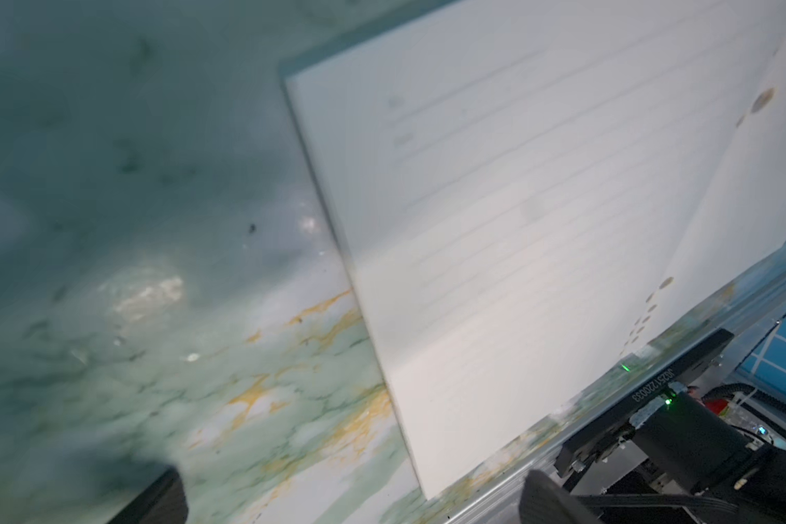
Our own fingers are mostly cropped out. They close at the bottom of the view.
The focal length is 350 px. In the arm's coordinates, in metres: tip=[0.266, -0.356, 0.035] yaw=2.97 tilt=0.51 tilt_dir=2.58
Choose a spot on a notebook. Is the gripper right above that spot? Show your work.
Notebook: pixel (565, 160)
Going straight down, the gripper lands at: (315, 430)
Gap right in the picture ≈ 0.069 m
Gap up in the picture ≈ 0.069 m
Picture right, in the arm's axes = (cos(yaw), sin(yaw)) = (cos(2.97), sin(2.97)) = (-0.985, 0.171)
Picture up, in the arm's axes = (-sin(yaw), cos(yaw)) = (-0.171, -0.985)
Move = gap right · picture right + gap up · picture up = 0.069 · (-0.985, 0.171) + 0.069 · (-0.171, -0.985) = (-0.080, -0.056) m
New position = tip + move = (0.266, -0.356) + (-0.080, -0.056) = (0.186, -0.412) m
Distance to move = √((-0.080)² + (-0.056)²) = 0.098 m
Lined up (within 0.02 m)? 0.098 ≥ 0.02, so no
